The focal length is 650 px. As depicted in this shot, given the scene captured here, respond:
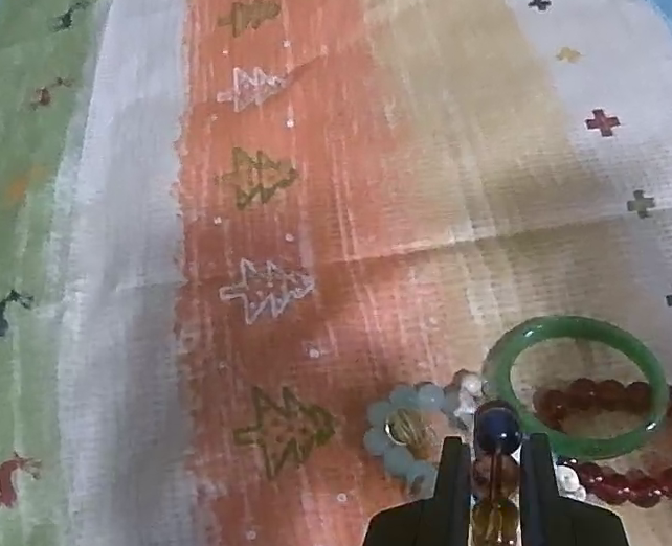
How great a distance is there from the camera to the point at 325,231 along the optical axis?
1.003 feet

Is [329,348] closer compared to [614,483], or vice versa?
[614,483]

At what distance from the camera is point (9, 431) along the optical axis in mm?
266

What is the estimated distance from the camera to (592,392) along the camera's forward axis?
0.252m

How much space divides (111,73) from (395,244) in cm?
22.2

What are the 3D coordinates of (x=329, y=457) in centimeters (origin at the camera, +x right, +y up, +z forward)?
(-0.4, -7.2, 24.8)

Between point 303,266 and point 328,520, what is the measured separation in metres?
0.115

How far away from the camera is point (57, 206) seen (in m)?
0.328

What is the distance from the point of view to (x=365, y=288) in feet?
0.945

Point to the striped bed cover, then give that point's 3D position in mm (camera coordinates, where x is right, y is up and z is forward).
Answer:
[378,115], at (21, 85, 343)

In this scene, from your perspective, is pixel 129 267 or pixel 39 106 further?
pixel 39 106

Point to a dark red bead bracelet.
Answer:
[640,450]

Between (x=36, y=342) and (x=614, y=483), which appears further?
(x=36, y=342)

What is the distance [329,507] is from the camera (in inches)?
9.30

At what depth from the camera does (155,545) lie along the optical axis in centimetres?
23.3

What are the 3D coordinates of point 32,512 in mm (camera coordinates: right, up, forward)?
(-138, -99, 247)

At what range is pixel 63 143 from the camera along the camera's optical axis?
353mm

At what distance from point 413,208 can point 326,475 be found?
13.5 cm

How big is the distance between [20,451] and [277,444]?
0.124 metres

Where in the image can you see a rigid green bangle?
(577, 387)
